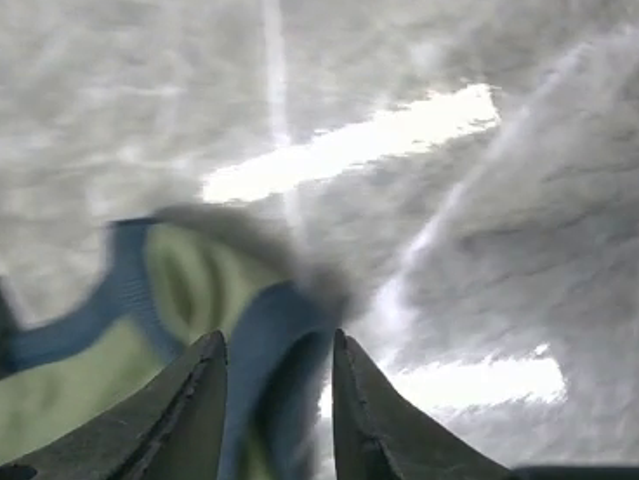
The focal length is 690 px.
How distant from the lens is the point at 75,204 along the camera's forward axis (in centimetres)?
23.2

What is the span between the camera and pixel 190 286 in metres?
0.21

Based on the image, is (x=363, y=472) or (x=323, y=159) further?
(x=323, y=159)

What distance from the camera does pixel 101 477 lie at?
0.07 m

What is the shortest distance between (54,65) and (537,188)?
0.16 m

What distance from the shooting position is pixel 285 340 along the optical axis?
18.4cm

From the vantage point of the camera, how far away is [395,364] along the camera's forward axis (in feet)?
0.62

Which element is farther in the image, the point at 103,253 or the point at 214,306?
the point at 103,253

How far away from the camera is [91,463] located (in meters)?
0.08

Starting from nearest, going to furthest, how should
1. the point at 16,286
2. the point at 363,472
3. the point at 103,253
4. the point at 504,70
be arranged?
the point at 363,472
the point at 504,70
the point at 103,253
the point at 16,286

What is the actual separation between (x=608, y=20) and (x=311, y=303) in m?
0.10

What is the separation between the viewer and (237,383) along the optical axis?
19.4cm

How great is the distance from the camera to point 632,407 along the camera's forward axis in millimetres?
164

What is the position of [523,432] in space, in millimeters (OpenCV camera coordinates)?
(53, 50, 178)

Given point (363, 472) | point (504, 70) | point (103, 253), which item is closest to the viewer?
point (363, 472)

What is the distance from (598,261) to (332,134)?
0.241ft

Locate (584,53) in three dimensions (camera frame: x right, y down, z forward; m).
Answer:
(0.058, -0.041, 0.152)

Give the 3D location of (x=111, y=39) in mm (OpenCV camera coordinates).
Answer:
(-63, -61, 209)

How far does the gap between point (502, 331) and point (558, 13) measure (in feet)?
0.25

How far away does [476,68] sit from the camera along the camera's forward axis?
163mm

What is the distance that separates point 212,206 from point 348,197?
0.148ft

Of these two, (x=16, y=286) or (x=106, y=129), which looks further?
(x=16, y=286)

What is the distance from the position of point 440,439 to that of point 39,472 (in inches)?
1.94
